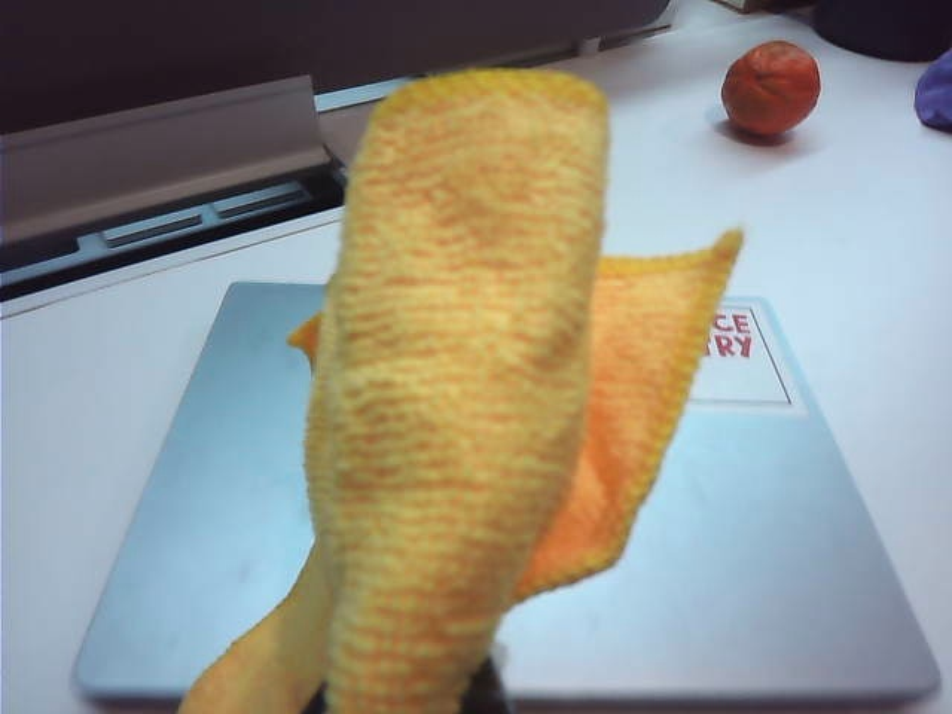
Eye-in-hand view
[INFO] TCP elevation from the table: 7 in
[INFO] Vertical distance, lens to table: 11 in
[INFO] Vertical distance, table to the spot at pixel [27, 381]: 0 in
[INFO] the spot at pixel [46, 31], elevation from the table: 4 in
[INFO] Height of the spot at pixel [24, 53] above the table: 4 in
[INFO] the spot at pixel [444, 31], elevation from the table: 2 in
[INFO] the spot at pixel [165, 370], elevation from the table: 0 in
